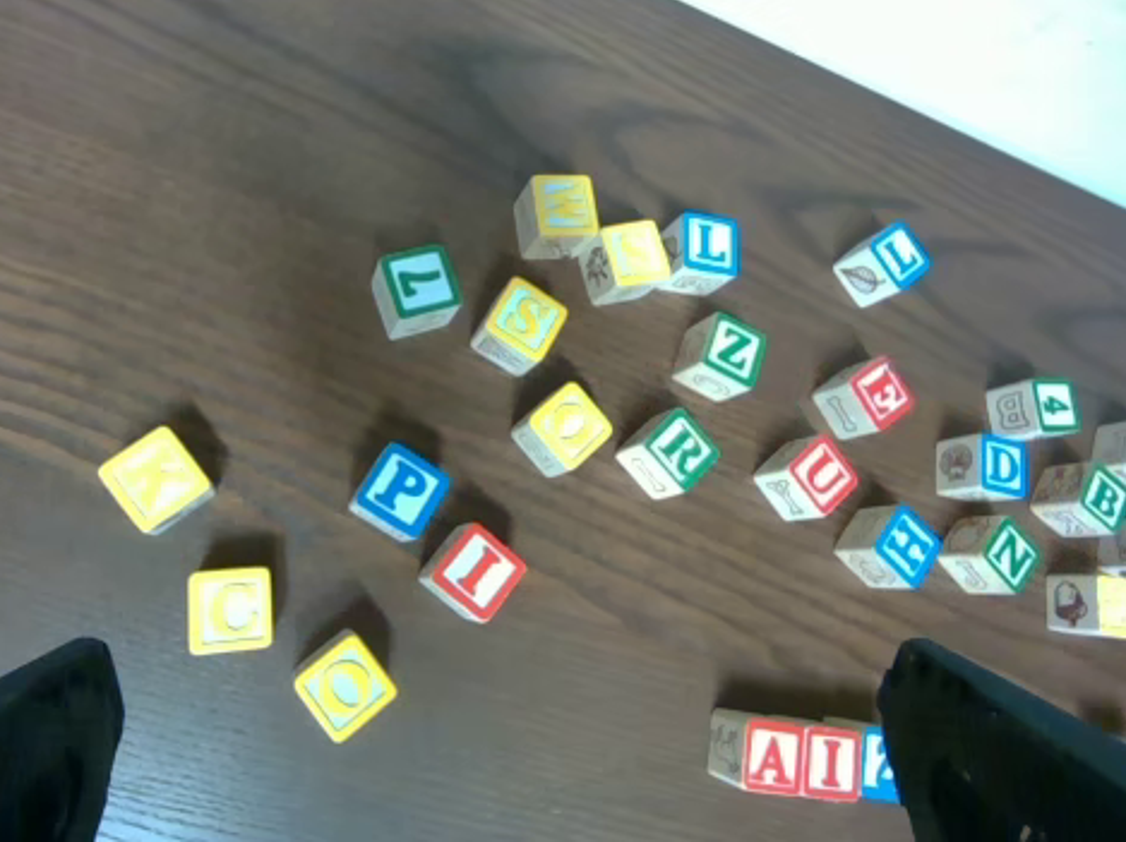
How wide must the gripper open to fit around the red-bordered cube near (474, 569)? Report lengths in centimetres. about 3 cm
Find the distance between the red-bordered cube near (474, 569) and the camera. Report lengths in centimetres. about 32 cm
